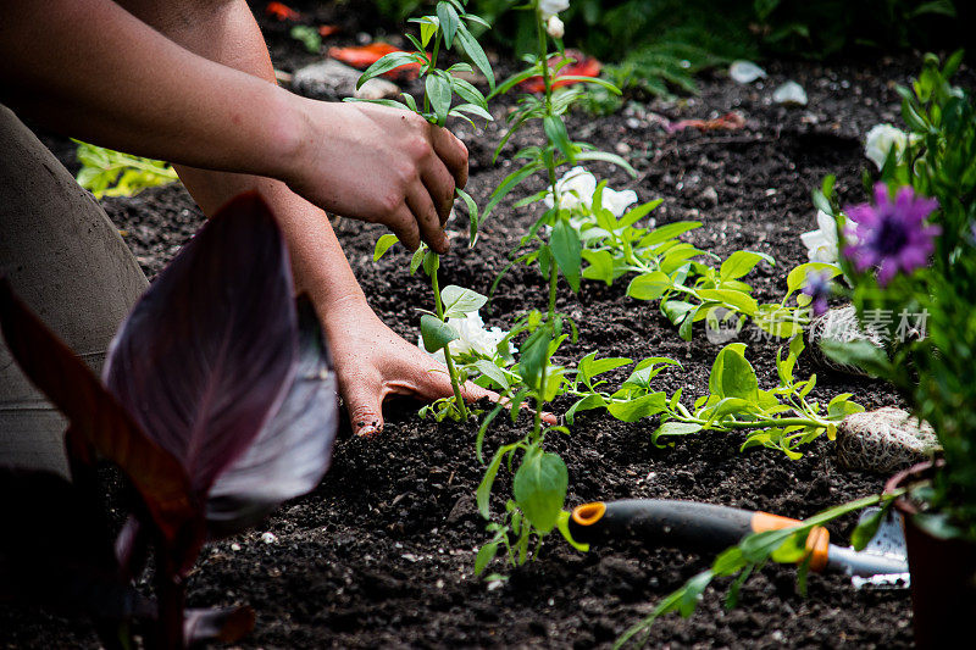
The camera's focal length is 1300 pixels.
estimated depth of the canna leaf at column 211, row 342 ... 31.1 in.
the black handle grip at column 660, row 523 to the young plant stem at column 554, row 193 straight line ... 9.5 in.
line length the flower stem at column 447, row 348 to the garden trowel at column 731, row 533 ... 10.3 in.
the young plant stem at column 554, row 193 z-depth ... 33.3 in.
